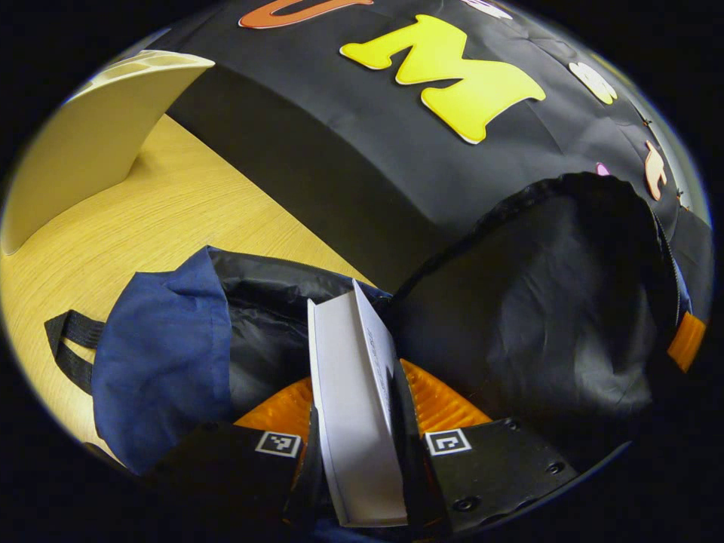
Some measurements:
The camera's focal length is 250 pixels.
Query: I want the one farther from the camera, the thick white book @ (357, 423) or the pale wood-grain bench @ (182, 219).
Result: pale wood-grain bench
Query: Which one is less deep in the scene, the spot at (415, 428) or the spot at (230, 284)?
Result: spot at (415, 428)
Query: Order the spot at (397, 285) and the spot at (288, 322) by distance to the camera: which is closest?
Result: spot at (288, 322)
